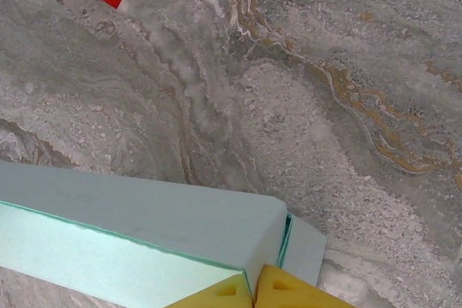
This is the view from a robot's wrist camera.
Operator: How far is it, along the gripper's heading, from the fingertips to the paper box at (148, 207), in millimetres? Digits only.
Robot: 21
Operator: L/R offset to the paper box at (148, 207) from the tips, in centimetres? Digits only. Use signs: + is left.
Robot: +3.3
